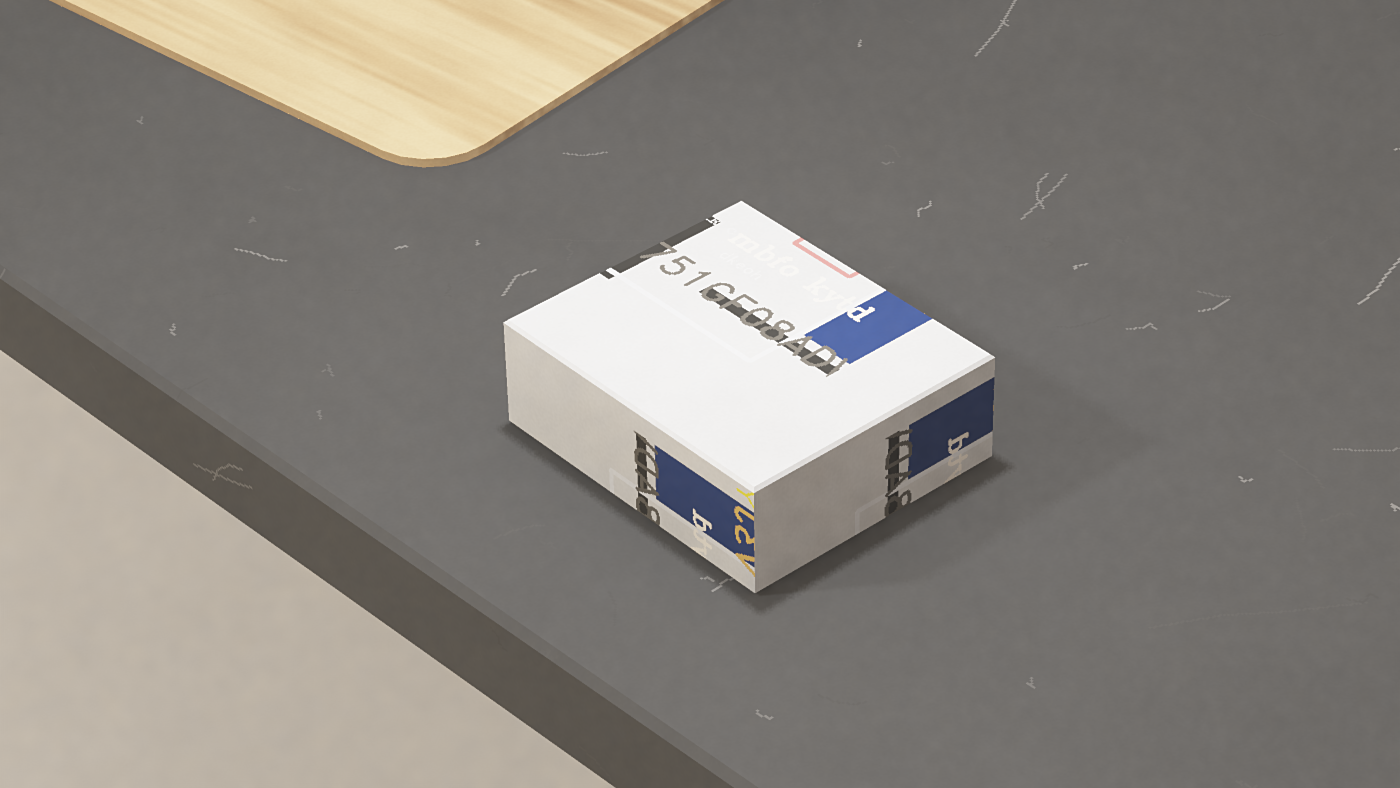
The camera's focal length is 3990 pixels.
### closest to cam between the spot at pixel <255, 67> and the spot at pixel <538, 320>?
The spot at pixel <538, 320>.

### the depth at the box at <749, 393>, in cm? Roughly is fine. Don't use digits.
Eighty-six centimetres.

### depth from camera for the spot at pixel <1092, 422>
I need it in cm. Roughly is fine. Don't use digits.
Eighty-nine centimetres.

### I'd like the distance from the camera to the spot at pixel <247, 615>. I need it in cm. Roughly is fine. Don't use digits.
One hundred eighty-three centimetres.

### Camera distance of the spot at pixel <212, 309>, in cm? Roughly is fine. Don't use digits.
Ninety-three centimetres.

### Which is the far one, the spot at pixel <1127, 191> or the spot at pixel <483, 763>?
The spot at pixel <483, 763>.

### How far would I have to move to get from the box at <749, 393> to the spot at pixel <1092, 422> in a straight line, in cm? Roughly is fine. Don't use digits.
Nine centimetres.

